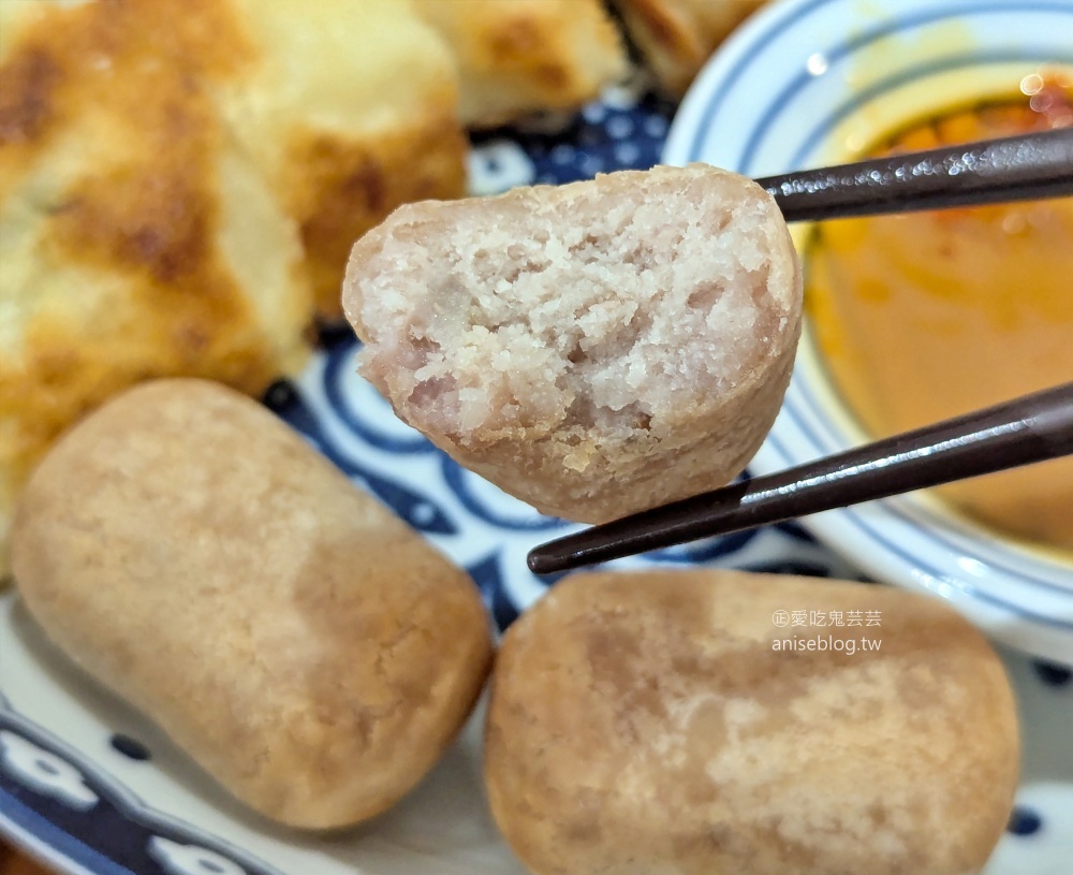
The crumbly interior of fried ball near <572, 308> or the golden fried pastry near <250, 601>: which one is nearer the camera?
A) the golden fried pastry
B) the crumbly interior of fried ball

B)

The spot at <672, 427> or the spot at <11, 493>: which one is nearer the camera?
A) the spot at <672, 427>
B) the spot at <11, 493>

A)

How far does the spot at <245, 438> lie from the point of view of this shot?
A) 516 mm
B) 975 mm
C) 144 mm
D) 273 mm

C)

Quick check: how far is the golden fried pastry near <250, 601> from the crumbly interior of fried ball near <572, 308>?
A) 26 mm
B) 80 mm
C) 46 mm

C)

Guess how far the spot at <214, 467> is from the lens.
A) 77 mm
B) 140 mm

B)

